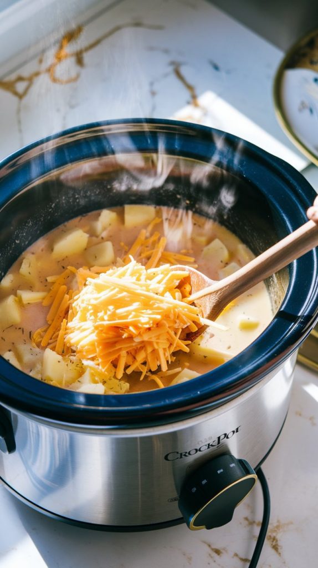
Is the separation between the diced potato at (x=96, y=380) and the camera under 200 cm?
Answer:
Yes
The diced potato at (x=96, y=380) is how far from the potato chunk at (x=208, y=352)? Use cm.
Answer:
10.1
Can you tell if pixel (x=27, y=247) is closer to the camera than the shredded cheddar cheese at (x=122, y=311)?
Answer:
No
